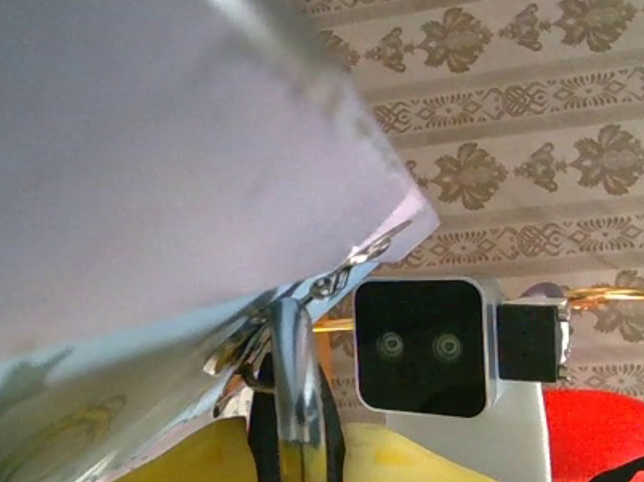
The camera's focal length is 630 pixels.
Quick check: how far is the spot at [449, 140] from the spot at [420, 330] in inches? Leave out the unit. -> 19
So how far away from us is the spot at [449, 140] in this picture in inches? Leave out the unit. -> 25
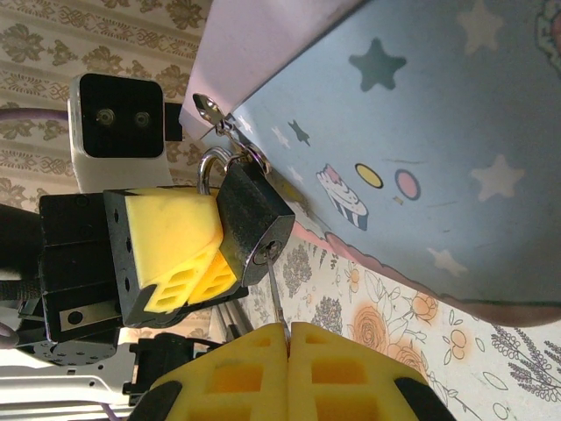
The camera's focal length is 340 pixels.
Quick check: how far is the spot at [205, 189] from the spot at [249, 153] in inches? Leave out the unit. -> 1
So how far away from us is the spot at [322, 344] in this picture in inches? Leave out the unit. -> 3
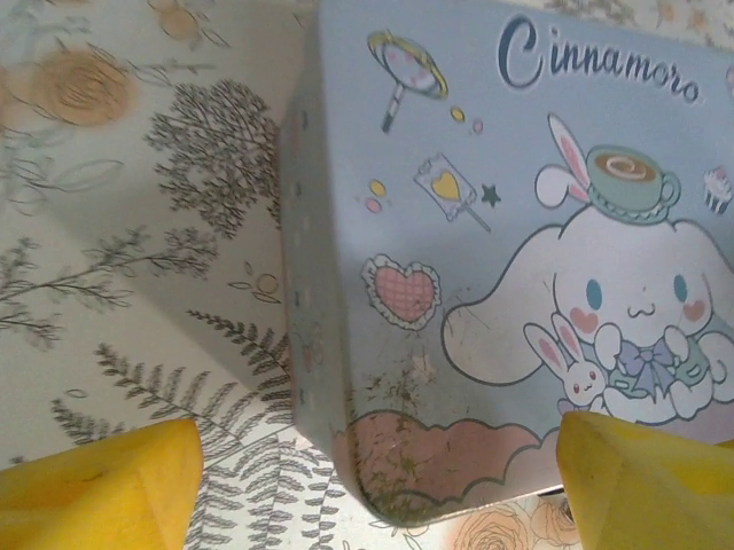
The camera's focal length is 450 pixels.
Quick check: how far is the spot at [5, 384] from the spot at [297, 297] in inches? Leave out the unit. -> 4
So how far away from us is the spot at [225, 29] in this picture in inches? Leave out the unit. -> 7
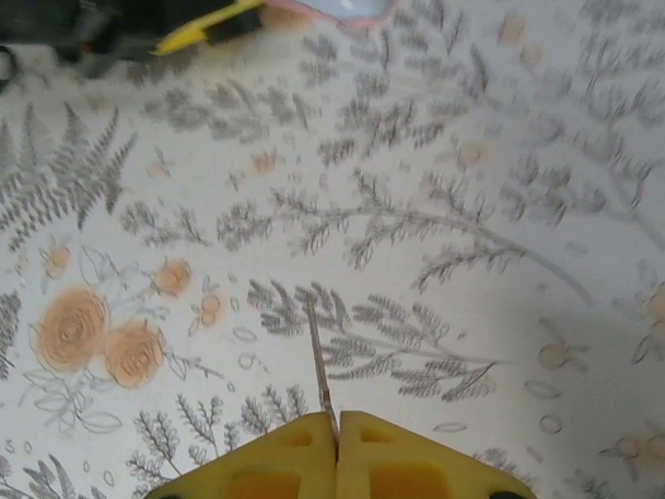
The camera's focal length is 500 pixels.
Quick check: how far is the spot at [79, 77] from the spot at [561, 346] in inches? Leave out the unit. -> 12
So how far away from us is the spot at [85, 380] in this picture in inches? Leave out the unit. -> 9
